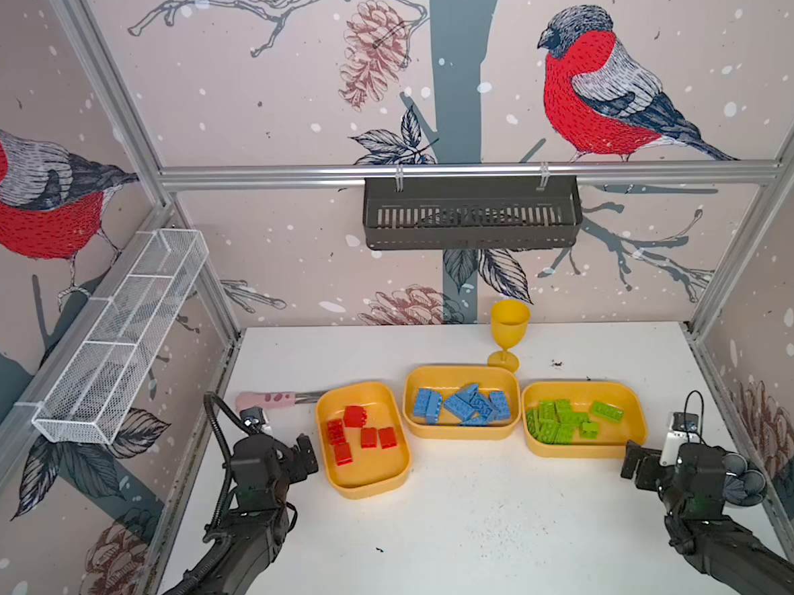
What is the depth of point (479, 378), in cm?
110.1
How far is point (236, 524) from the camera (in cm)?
63.2
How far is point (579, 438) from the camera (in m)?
1.033
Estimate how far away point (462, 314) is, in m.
1.275
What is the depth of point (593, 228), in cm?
109.4
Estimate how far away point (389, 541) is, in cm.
90.0
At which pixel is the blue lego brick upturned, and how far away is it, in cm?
(427, 402), 106.8 cm
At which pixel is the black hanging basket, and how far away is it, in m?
(544, 212), 0.979 m
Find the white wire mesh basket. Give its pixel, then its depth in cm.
(141, 297), 87.2 cm
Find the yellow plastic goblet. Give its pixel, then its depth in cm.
(510, 320), 106.2 cm
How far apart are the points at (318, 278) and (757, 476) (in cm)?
102.2
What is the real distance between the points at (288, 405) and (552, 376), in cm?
60.8
